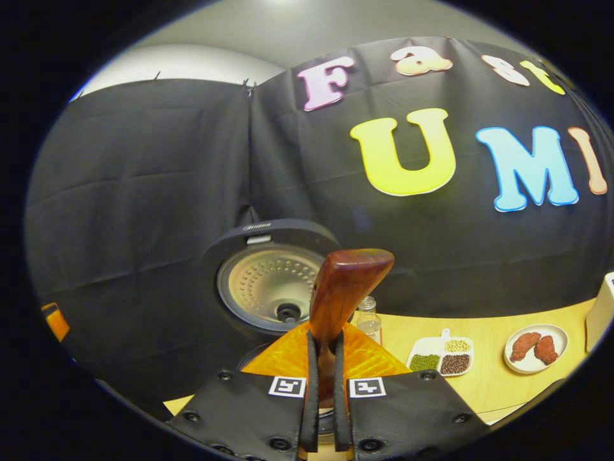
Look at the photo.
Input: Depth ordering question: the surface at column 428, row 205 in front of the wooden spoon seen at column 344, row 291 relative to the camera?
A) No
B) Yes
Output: A) No
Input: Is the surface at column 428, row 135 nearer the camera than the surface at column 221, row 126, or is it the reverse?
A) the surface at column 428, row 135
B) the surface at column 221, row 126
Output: A) the surface at column 428, row 135
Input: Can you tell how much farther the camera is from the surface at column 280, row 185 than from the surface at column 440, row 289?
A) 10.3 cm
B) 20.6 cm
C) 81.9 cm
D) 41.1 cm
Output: D) 41.1 cm
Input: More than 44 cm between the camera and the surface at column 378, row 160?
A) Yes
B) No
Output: A) Yes
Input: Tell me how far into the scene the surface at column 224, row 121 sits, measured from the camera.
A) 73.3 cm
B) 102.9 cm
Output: B) 102.9 cm
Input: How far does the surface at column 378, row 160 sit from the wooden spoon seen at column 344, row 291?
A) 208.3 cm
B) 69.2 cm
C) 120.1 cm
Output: B) 69.2 cm
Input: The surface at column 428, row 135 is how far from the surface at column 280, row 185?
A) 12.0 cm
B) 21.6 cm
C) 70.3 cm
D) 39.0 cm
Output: C) 70.3 cm
